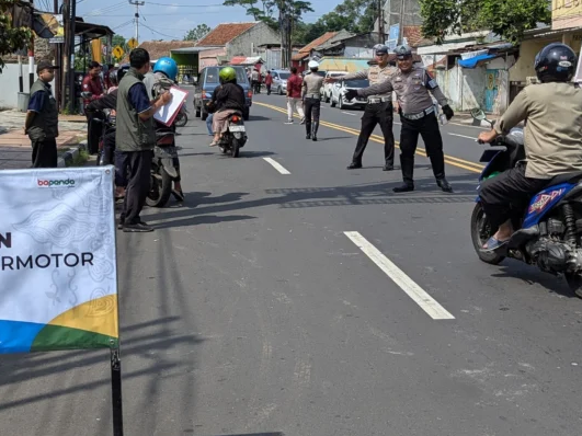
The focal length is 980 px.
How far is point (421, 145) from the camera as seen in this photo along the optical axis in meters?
21.0

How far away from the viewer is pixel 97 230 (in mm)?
3931

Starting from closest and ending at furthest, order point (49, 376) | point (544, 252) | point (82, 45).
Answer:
point (49, 376), point (544, 252), point (82, 45)

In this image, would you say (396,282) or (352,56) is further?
(352,56)

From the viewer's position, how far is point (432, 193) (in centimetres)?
1245

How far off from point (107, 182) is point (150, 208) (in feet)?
25.5

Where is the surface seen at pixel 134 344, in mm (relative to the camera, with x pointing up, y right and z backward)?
(-775, -961, -6036)

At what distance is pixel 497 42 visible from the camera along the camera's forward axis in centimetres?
4131

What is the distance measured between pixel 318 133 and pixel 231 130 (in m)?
7.19

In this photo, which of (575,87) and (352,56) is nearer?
(575,87)

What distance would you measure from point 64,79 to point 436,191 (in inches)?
869

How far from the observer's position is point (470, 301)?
271 inches

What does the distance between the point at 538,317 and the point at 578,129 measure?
144 cm

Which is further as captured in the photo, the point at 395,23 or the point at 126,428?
the point at 395,23

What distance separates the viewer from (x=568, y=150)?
691 centimetres

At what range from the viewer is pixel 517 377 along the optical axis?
523cm

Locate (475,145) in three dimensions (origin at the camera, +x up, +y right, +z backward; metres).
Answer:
(1.55, 3.91, -20.59)

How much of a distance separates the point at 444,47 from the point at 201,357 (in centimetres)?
4300

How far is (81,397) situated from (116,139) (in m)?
5.22

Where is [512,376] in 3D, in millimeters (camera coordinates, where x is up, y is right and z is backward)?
(-850, 1191, -5250)

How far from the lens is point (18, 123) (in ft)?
92.9

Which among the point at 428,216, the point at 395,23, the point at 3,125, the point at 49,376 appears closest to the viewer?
the point at 49,376

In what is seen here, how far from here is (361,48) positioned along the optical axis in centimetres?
7535
